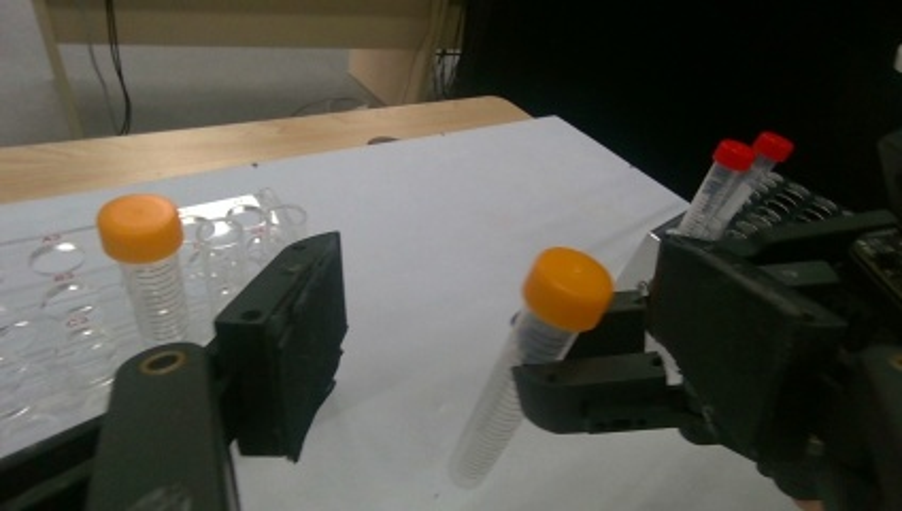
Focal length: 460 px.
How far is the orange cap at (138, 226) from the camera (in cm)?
13.9
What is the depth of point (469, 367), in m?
0.275
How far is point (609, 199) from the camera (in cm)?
47.3
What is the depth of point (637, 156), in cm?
109.7
